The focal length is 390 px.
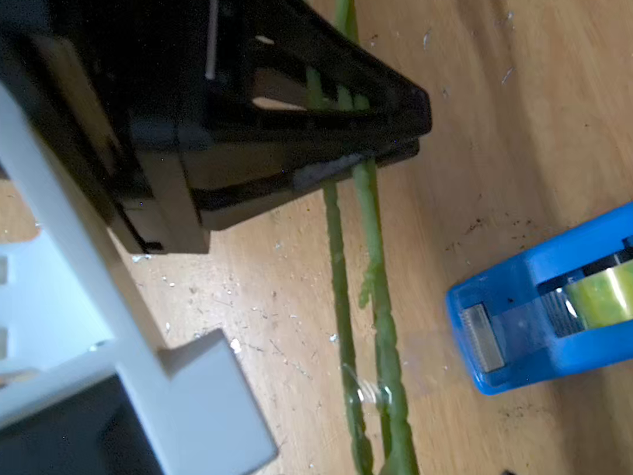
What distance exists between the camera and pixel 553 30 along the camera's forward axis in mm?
205

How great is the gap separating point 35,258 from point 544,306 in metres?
0.162

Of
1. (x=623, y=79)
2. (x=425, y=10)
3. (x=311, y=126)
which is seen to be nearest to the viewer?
(x=311, y=126)

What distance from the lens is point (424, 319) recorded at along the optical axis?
0.196m

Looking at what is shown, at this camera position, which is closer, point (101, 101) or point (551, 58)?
point (101, 101)

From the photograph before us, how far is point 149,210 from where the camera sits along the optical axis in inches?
5.04

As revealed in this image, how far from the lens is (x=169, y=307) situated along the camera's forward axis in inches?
9.78

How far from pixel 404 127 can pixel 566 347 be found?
0.103 meters

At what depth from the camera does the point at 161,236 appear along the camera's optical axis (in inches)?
5.64

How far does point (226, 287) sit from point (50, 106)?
0.505 ft

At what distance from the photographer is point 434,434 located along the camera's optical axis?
18.3 cm

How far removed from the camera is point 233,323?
233 mm

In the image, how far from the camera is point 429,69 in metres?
0.224

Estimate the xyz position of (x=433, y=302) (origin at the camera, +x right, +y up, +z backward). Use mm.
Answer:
(63, -32, -197)

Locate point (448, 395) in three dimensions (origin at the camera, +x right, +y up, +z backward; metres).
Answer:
(0.068, -0.075, -0.185)

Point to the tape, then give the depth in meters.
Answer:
(629, 287), 0.121 meters

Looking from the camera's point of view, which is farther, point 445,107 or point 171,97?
point 445,107

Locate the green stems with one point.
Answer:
[382, 321]

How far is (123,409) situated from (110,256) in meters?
0.030
